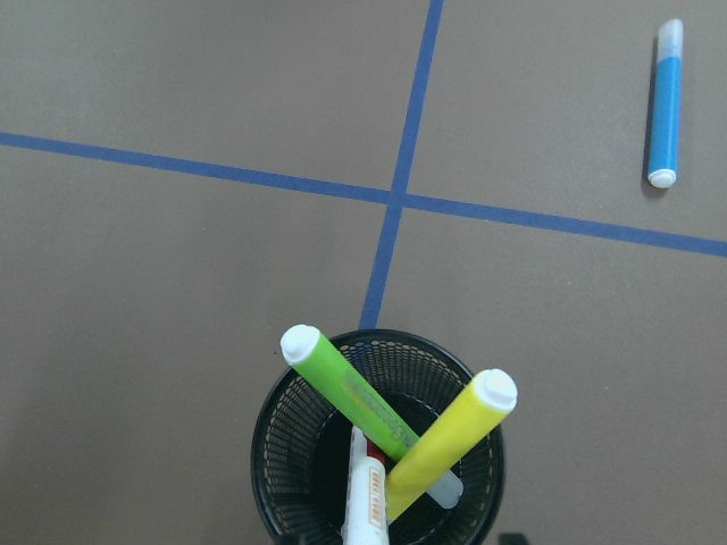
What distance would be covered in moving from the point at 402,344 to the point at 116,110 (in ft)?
0.993

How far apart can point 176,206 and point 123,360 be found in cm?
10.5

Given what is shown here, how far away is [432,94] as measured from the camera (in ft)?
1.210

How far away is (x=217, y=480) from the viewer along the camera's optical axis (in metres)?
0.281

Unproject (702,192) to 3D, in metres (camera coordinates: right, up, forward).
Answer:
(0.210, 0.051, 0.326)

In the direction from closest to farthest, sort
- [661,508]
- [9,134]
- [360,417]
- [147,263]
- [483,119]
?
1. [360,417]
2. [661,508]
3. [147,263]
4. [483,119]
5. [9,134]

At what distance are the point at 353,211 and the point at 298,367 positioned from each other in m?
0.192

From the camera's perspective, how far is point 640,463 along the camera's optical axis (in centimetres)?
27.0

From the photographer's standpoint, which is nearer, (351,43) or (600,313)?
(600,313)

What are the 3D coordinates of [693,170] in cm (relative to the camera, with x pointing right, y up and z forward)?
(20.8, 6.6, 33.2)

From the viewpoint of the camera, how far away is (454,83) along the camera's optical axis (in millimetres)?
371

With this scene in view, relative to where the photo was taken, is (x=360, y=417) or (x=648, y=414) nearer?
(x=360, y=417)

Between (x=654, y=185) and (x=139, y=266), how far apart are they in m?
0.327

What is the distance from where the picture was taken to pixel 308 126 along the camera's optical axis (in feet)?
1.200

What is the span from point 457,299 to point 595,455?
0.359 ft

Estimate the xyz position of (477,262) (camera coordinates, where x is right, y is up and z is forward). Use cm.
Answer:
(6.9, 0.7, 31.8)

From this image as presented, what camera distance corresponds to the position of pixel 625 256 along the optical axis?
313 millimetres

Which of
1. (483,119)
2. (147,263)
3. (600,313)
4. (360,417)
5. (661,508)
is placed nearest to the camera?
(360,417)

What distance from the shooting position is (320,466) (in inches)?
10.78

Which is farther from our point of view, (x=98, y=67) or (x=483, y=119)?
(x=98, y=67)

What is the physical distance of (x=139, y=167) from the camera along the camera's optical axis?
36.3cm

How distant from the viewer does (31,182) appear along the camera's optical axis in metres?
0.365

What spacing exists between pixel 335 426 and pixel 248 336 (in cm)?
7.5
